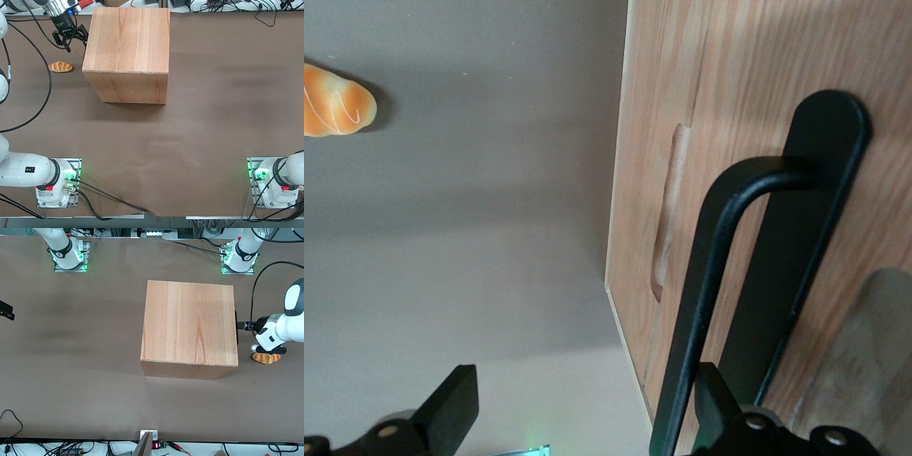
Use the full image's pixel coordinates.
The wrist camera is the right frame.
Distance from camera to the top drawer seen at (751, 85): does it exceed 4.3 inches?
yes
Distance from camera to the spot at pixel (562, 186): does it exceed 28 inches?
no
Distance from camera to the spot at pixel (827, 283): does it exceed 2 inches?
yes
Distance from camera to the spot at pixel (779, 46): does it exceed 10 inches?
no
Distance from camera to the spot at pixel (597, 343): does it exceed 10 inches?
yes
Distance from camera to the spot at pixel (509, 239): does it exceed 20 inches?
no
